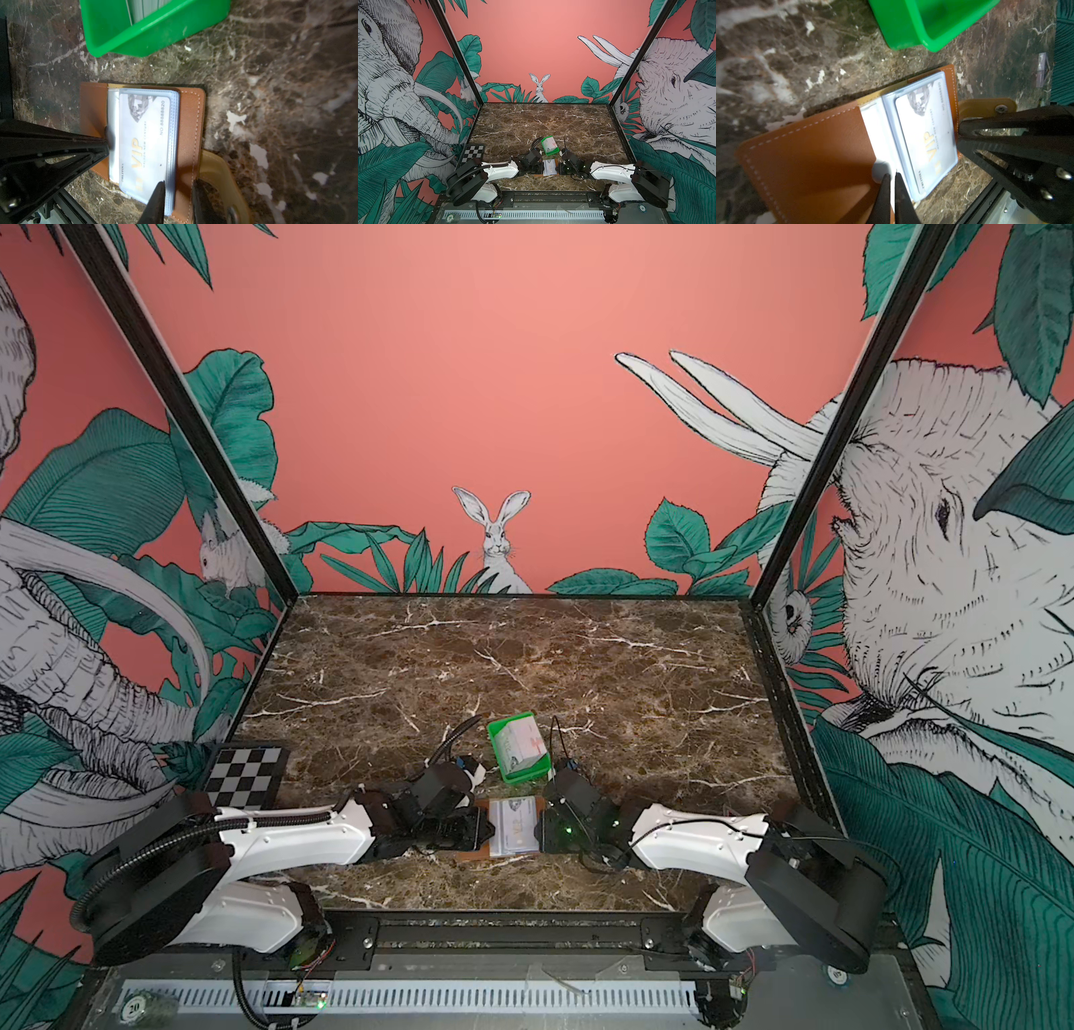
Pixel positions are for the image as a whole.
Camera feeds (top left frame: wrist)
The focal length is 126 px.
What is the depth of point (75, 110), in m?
0.178
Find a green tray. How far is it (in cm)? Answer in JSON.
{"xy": [155, 38], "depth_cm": 8.2}
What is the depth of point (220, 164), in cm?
8.7
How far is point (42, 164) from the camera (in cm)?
11.9
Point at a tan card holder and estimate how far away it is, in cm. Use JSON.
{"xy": [190, 126], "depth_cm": 9.2}
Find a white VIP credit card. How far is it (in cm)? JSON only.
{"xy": [144, 136], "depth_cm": 10.7}
